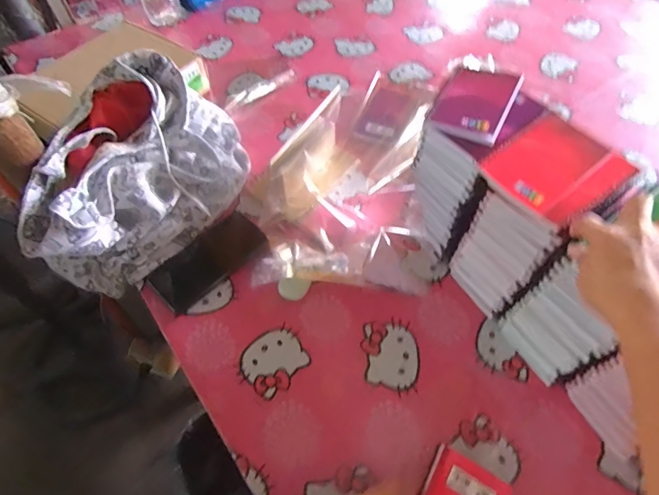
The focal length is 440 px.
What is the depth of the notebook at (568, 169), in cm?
45.4
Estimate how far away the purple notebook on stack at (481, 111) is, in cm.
51.0
